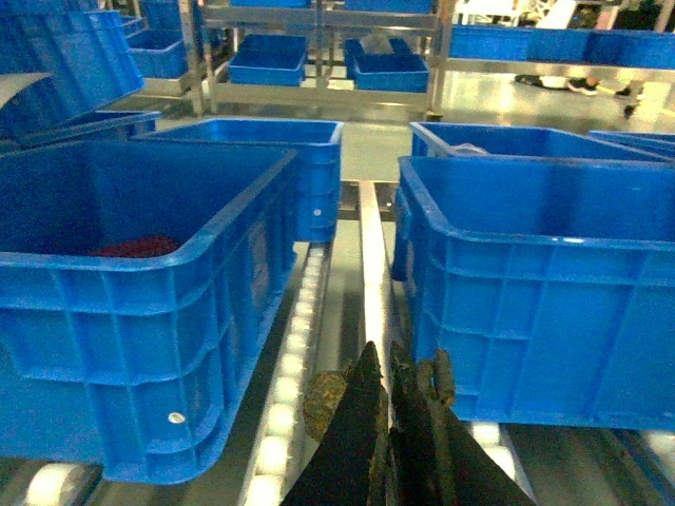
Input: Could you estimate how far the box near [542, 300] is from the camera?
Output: The camera is 0.303 meters from the box near [542, 300].
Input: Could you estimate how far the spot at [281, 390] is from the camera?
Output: The camera is 0.395 meters from the spot at [281, 390].
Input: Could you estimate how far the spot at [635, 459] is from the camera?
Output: The camera is 0.368 meters from the spot at [635, 459].
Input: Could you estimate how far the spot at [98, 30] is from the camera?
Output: The camera is 0.857 meters from the spot at [98, 30].
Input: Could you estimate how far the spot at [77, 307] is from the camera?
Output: The camera is 0.232 meters from the spot at [77, 307].
